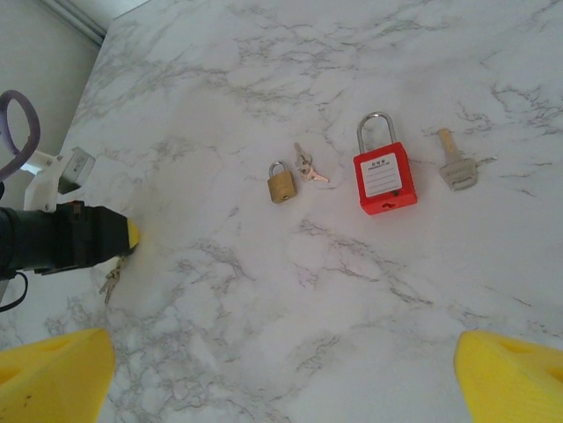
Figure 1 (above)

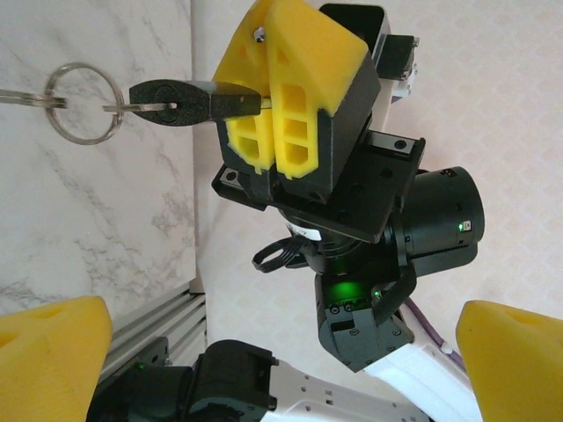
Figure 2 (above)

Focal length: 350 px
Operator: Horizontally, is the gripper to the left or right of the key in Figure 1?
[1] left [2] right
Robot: [1] left
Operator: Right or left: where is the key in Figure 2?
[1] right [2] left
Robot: [2] left
